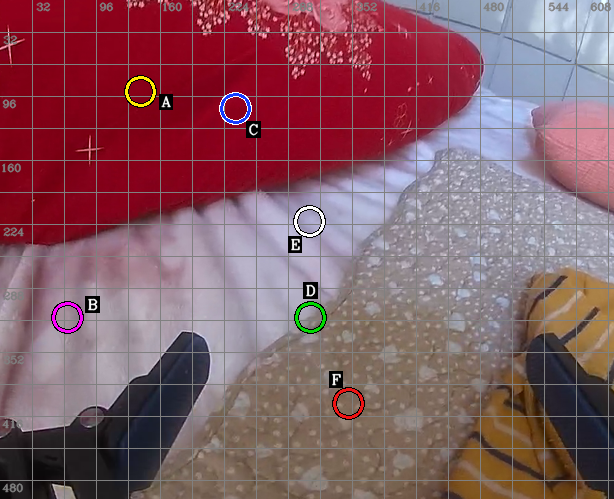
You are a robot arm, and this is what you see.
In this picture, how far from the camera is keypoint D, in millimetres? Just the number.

255

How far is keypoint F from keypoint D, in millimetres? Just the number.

71

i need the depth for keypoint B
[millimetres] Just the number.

225

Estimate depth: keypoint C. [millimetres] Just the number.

277

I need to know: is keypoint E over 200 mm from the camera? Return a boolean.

true

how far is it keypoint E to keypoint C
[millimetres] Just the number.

127

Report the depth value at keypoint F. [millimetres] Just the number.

202

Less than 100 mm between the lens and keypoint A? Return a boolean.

false

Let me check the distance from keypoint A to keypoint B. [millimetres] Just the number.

164

